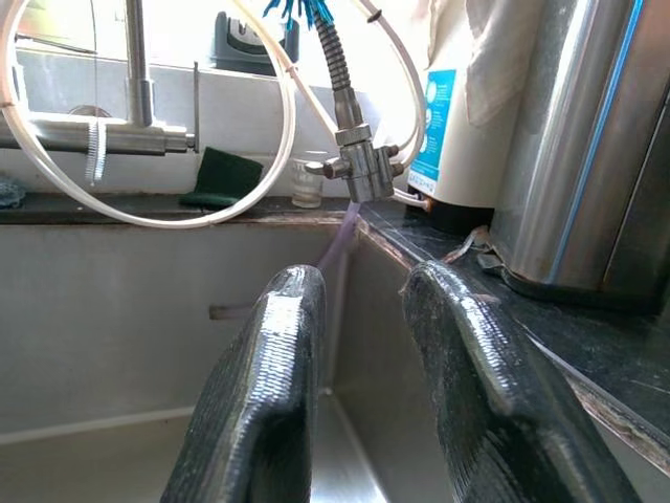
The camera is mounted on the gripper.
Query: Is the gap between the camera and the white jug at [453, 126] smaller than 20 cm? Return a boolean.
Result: False
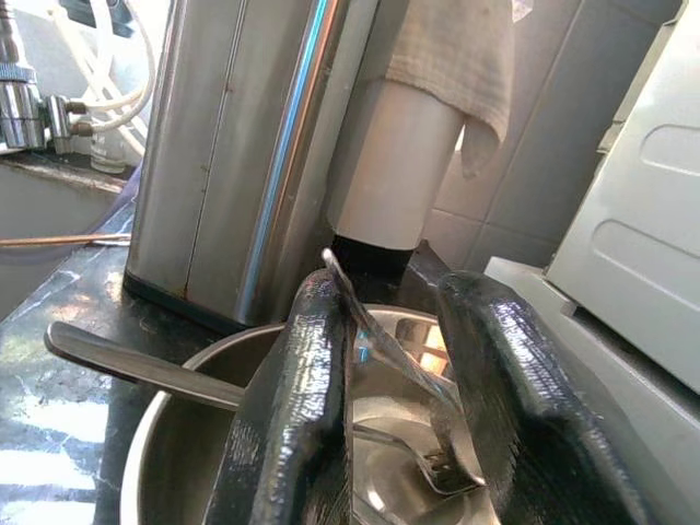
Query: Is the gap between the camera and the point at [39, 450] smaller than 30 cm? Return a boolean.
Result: True
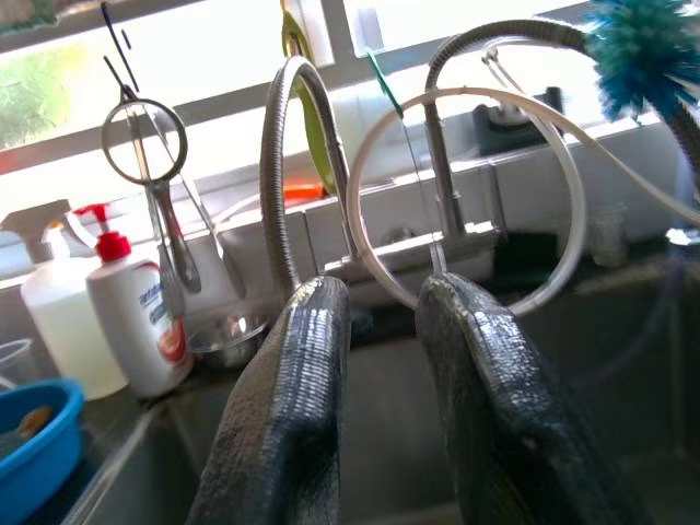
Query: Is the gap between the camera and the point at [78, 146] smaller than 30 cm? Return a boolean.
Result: False
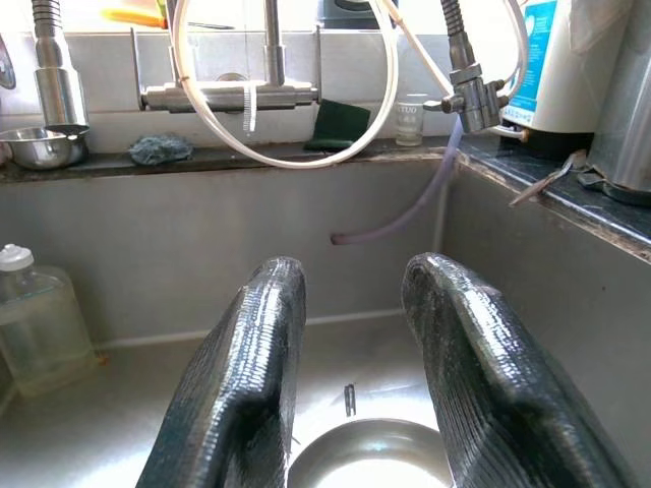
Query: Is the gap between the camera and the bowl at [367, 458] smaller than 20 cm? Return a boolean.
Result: False
